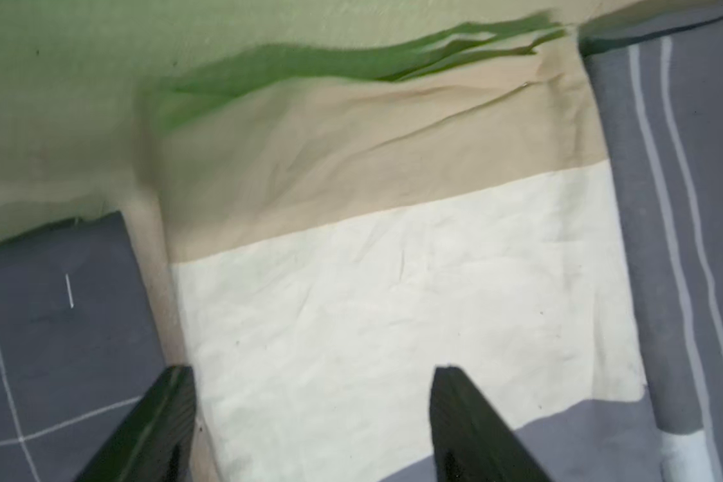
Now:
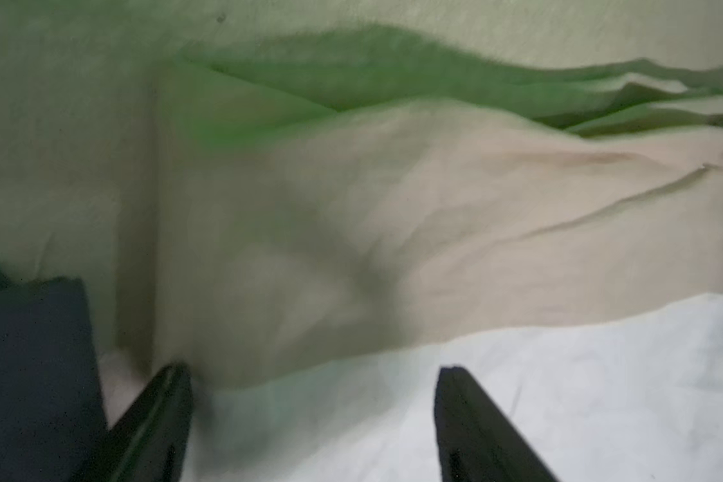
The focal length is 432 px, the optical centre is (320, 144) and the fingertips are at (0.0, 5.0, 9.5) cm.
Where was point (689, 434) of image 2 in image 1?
[561, 277]
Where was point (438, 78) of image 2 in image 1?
[312, 66]
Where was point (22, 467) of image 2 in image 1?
[104, 311]
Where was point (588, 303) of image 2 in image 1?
[435, 185]
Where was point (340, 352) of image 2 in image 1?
[267, 234]
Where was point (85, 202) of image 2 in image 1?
[119, 176]
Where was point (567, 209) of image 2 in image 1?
[399, 127]
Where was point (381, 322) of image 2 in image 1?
[289, 214]
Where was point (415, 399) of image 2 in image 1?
[324, 261]
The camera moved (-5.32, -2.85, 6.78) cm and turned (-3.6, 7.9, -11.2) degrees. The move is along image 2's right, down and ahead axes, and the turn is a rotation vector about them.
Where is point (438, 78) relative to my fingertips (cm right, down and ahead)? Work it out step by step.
In image 1: (312, 66)
Lens distortion: small
Without the rotation = (312, 66) rotated by (3.6, -7.9, 11.2) degrees = (270, 31)
Parallax in x = 270 - 438 = -168 px
Pixels from centre = 270 - 320 = -50 px
Depth = (focal length · move right - pixels from centre · move ahead) / parallax = (432 · (-5.32) - (-50) · 6.78) / (-168) = (-2298.24 - (-339)) / (-168) = -1959.24 / (-168) = 11.7 cm
Right of the camera = (x - centre x) · depth / focal length = (438 - 320) · 11.7 / 432 = 3.2 cm
Down from the camera = (y - centre y) · depth / focal length = (78 - 144) · 11.7 / 432 = -1.8 cm
From the fingertips = (right, down, depth) - fingertips = (3.2, -1.8, 11.7) - (0.0, 5.0, 9.5) = (3.2, -6.8, 2.2) cm
Between the fingers? no
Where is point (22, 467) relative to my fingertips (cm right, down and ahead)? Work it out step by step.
In image 1: (104, 311)
Lens distortion: small
Without the rotation = (104, 311) rotated by (3.6, -7.9, 11.2) degrees = (0, 240)
Parallax in y = 240 - 467 = -227 px
Pixels from centre = 240 - 144 = 96 px
Depth = (focal length · move down - pixels from centre · move ahead) / parallax = (432 · (-2.85) - 96 · 6.78) / (-227) = (-1231.2 - 650.88) / (-227) = -1882.08 / (-227) = 8.3 cm
Right of the camera ≈ -5.7 cm
Down from the camera ≈ 5.8 cm
From the fingertips = (right, down, depth) - fingertips = (-5.7, 5.8, 8.3) - (0.0, 5.0, 9.5) = (-5.7, 0.8, -1.2) cm
Between the fingers? no
